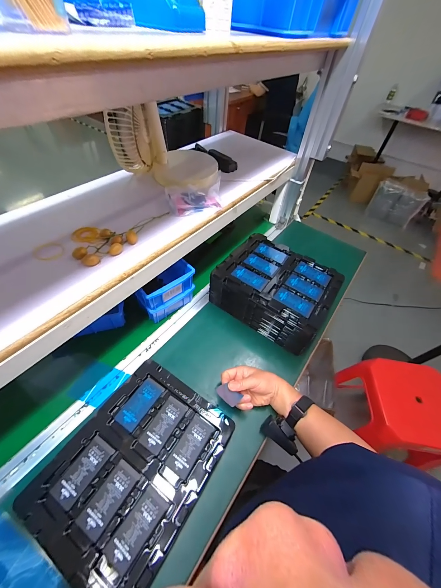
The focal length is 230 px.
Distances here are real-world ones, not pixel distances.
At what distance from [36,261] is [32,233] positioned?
116 millimetres

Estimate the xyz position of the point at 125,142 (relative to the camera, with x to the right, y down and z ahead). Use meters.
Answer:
(-0.202, -0.323, 0.492)

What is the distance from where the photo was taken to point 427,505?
0.169m

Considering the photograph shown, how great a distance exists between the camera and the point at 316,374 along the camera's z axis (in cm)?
108.6

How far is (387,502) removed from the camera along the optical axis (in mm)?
182

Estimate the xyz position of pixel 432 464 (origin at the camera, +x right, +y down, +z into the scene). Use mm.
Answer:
(741, 596, 807)

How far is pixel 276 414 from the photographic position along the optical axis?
0.477 m

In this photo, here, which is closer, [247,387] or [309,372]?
[247,387]

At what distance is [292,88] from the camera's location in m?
2.057

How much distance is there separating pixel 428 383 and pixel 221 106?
1178 millimetres

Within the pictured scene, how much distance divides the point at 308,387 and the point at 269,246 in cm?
85.1

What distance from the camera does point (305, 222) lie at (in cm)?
235.8

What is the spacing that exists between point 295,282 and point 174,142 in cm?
65.1

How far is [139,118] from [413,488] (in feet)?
2.304

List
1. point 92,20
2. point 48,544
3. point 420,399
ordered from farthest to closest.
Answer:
point 420,399, point 48,544, point 92,20

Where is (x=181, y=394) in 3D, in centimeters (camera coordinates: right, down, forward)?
(-7.3, 19.1, 43.6)

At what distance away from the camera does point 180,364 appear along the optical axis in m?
0.531

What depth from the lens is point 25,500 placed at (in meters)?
0.335

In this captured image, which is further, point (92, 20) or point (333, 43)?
point (333, 43)

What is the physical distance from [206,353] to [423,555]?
1.435ft

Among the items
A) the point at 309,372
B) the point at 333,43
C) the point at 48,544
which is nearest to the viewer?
the point at 48,544

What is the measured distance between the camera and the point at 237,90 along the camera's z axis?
86.57 inches

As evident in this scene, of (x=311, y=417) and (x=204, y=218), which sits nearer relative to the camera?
(x=311, y=417)
